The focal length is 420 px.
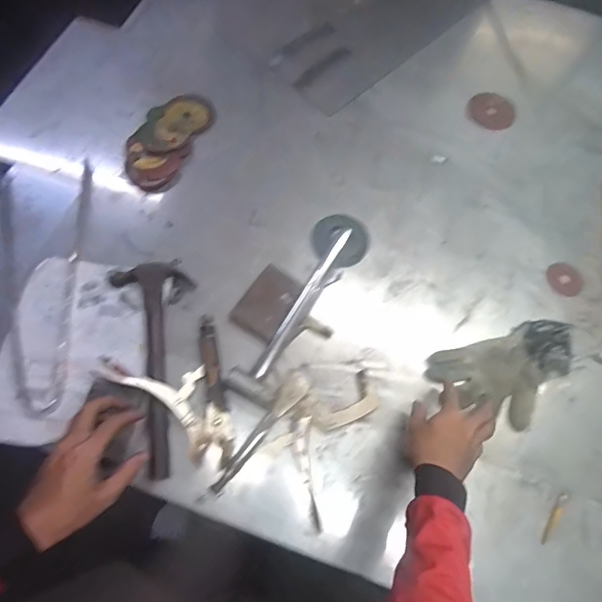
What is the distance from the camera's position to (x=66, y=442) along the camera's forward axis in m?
0.453

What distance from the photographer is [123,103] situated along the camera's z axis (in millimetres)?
796

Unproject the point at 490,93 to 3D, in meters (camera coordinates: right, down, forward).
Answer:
(0.388, -0.425, 0.862)

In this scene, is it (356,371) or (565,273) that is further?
(565,273)

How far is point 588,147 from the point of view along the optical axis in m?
0.822

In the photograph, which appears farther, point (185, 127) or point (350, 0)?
point (350, 0)

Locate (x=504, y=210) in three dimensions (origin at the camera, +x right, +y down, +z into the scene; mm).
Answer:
(370, -164, 765)

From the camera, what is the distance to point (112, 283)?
655 mm

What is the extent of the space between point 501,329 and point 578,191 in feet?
1.082

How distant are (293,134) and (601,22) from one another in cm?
83.7

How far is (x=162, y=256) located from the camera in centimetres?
68.5

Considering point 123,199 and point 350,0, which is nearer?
point 123,199

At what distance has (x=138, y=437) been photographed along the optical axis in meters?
0.587

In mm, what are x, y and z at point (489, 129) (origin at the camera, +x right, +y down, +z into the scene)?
(372, -339, 832)

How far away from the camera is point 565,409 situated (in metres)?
0.632

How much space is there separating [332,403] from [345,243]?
0.821 feet

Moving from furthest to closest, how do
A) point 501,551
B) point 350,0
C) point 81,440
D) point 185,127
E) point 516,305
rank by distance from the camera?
1. point 350,0
2. point 185,127
3. point 516,305
4. point 501,551
5. point 81,440

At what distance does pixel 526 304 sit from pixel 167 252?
60.0 cm

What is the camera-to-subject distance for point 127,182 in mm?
727

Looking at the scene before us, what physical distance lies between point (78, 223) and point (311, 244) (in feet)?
1.262

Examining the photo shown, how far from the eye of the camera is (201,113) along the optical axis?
0.791 metres

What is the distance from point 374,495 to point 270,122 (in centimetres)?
67.0

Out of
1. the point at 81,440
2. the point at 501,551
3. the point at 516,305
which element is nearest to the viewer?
the point at 81,440
